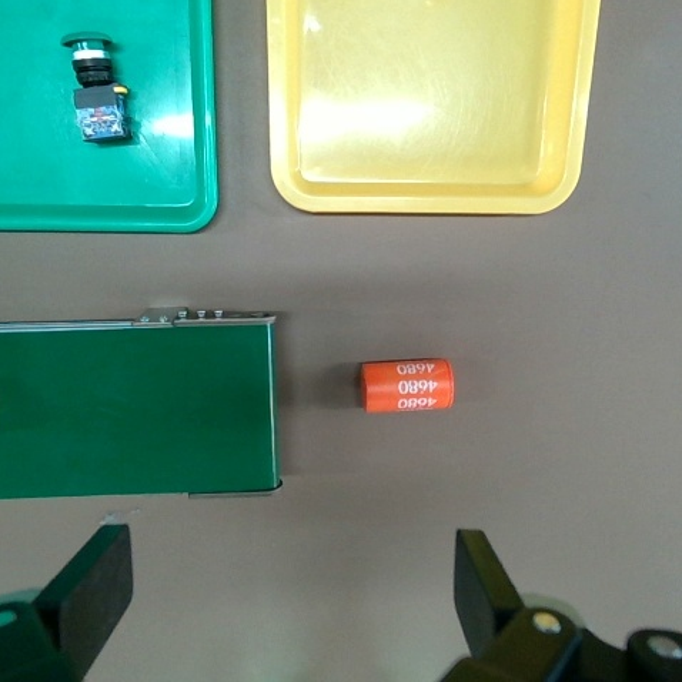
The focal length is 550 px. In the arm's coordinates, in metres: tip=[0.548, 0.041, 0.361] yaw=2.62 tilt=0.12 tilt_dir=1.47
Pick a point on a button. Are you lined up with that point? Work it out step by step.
Button: pixel (99, 102)
Going straight down, the gripper lands at: (299, 318)
Gap right in the image ≈ -0.154 m
Gap up in the image ≈ 0.185 m
Image right, in the arm's axes = (cos(yaw), sin(yaw)) = (cos(2.62), sin(2.62)) = (-0.867, 0.498)
Image up, in the arm's axes = (-sin(yaw), cos(yaw)) = (-0.498, -0.867)
Move = gap right · image right + gap up · image up = -0.154 · (-0.867, 0.498) + 0.185 · (-0.498, -0.867) = (0.041, -0.237) m
Goal = tip + move = (0.548, 0.041) + (0.041, -0.237) = (0.589, -0.196) m
Length of the move = √(0.041² + (-0.237)²) = 0.241 m
Lined up (within 0.02 m)? 0.241 ≥ 0.02, so no
